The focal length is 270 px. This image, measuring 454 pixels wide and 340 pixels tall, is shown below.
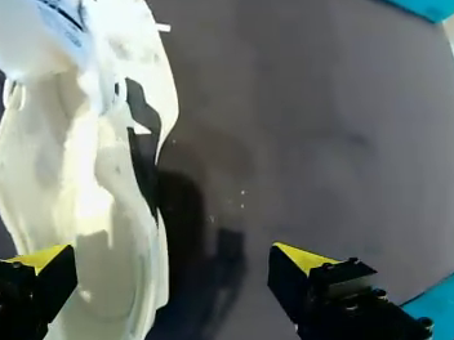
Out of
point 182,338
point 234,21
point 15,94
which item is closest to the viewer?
point 15,94

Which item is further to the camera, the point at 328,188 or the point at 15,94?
the point at 328,188

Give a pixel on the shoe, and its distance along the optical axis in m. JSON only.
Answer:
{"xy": [71, 154], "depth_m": 0.168}

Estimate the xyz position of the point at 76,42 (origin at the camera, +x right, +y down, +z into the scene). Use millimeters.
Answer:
(-61, -53, 92)

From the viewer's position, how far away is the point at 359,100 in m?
0.26

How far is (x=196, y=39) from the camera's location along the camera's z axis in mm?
222

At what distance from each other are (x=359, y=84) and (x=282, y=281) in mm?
243

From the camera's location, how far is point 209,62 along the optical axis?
0.22m

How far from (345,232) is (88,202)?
0.759ft

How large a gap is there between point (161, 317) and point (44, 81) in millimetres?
203

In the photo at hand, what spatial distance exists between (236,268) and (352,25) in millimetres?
295

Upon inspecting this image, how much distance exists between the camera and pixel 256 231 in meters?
0.23

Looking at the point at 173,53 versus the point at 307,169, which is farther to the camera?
the point at 307,169

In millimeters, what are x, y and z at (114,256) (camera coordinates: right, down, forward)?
(-76, 62, 170)

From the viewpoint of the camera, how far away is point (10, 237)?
17.5cm

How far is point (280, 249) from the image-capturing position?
4.19 inches

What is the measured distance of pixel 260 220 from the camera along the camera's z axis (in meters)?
0.23

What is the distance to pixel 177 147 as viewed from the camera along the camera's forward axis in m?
0.21
